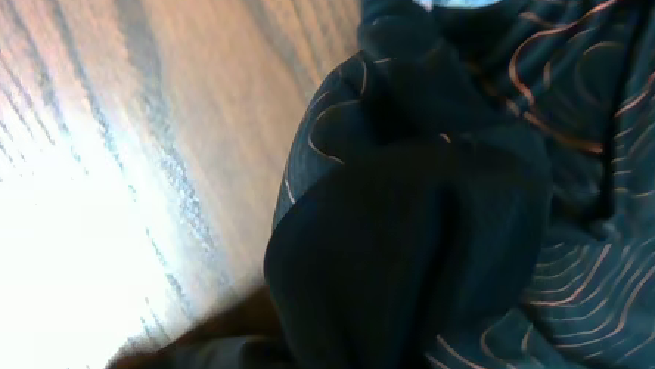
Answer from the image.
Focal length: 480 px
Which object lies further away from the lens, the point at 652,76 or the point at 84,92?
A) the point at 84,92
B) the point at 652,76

B

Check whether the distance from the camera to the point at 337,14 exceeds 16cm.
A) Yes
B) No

A

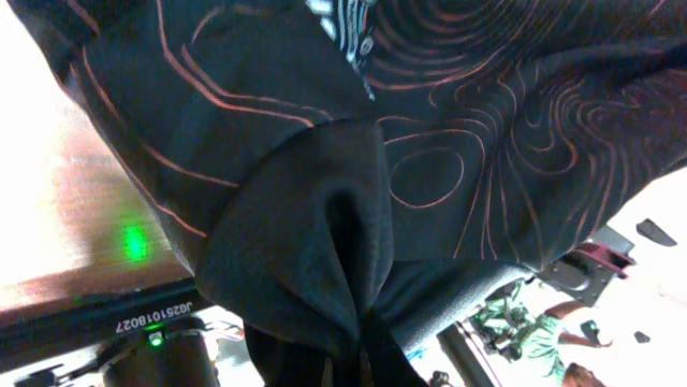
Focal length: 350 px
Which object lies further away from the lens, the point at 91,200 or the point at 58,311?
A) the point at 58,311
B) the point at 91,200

A

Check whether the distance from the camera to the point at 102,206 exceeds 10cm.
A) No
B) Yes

B

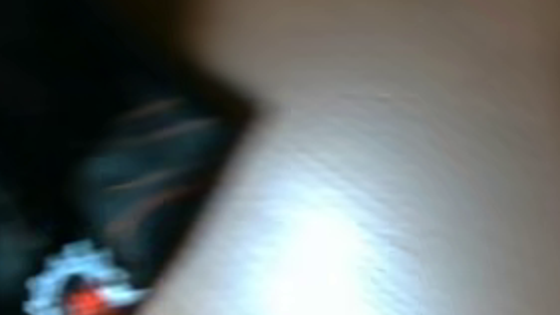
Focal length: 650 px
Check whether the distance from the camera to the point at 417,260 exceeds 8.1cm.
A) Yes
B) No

A

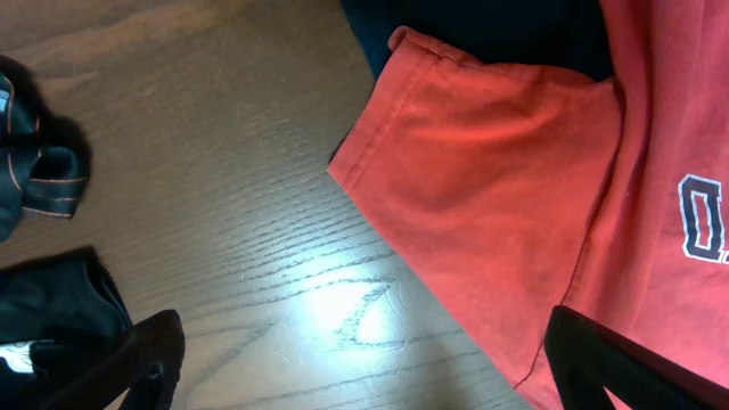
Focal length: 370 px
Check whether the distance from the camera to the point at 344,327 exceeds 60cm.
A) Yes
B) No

B

